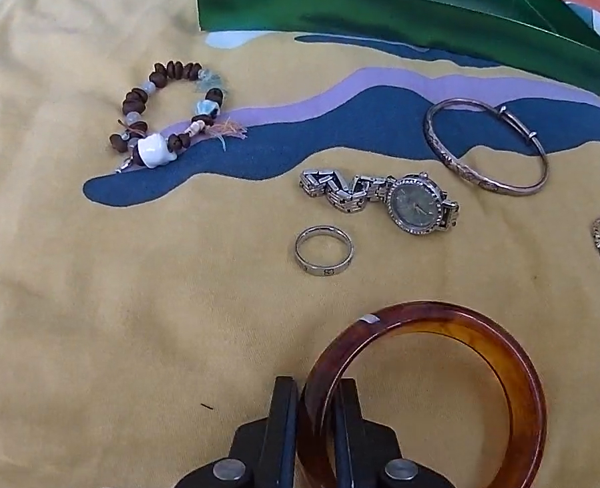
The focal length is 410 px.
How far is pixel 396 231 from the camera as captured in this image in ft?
0.49

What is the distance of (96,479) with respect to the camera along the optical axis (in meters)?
0.10

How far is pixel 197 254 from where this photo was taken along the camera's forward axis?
5.68 inches

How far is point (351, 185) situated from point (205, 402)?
97 millimetres

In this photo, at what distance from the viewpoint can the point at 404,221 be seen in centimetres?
15.3

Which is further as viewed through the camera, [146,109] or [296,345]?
[146,109]

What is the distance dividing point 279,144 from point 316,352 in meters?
0.09

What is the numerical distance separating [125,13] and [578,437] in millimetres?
374

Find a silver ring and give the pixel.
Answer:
[324, 252]

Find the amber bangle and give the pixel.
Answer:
(518,400)

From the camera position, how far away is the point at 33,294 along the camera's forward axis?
13.3 centimetres

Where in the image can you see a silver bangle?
(485,145)

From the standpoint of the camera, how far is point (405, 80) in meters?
0.21

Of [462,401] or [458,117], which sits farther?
[458,117]

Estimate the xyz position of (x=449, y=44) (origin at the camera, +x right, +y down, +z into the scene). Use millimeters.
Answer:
(95, -131, 232)

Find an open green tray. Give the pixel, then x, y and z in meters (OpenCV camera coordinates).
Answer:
(372, 6), at (0.042, -0.146, 0.219)

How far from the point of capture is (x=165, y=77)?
0.672ft

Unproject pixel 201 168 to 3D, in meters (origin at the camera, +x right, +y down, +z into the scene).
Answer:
(-0.041, -0.032, 0.167)

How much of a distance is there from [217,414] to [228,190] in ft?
0.28

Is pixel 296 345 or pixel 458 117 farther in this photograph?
pixel 458 117

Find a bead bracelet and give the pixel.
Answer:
(165, 113)

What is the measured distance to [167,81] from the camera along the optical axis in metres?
0.21

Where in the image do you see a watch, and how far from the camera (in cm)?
(406,203), 15.6 cm
